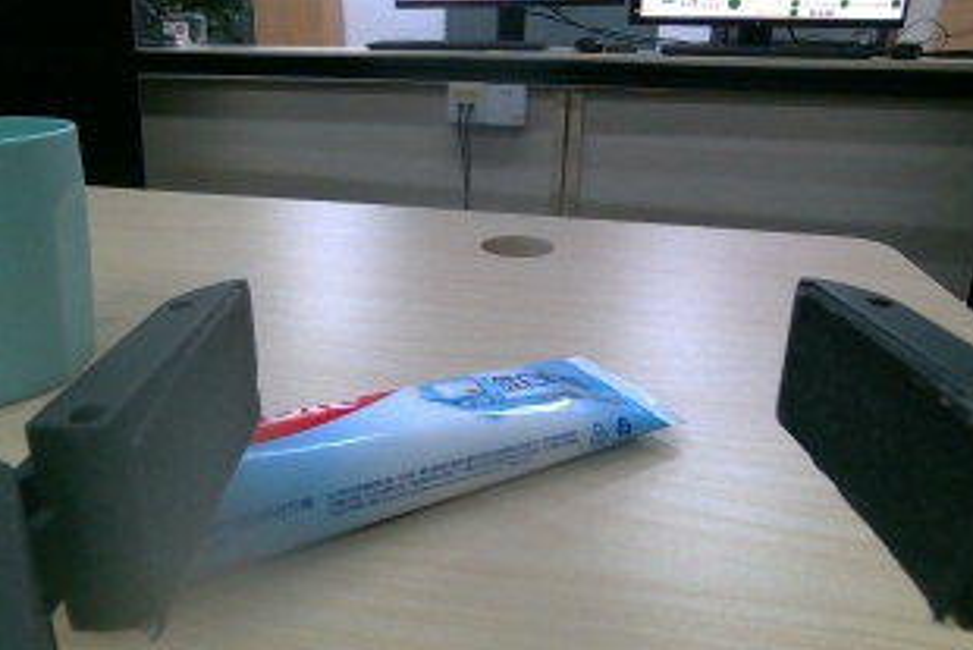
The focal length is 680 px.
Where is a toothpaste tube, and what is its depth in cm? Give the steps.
Position in the image: (356, 460)
Edges: (400, 391), (436, 502)
Size in pixels = sqrt((436 - 400)**2 + (502 - 391)**2) = 117 px
Actual size ~ 3.5 cm
Depth = focal length * actual size / size in pixels = 680 * 3.5 / 117 = 20.3 cm
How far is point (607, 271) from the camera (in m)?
0.413
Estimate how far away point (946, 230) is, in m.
1.388
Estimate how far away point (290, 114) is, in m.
1.562
